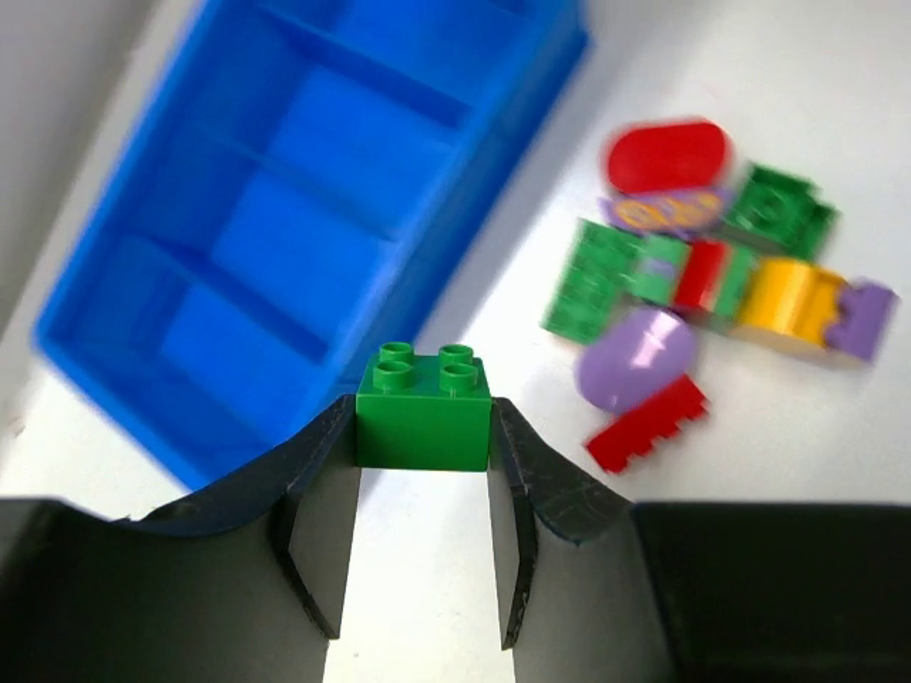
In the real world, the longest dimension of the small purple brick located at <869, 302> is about 31 mm.
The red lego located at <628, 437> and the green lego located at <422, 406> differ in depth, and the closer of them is the green lego.
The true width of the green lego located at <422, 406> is 31 mm.
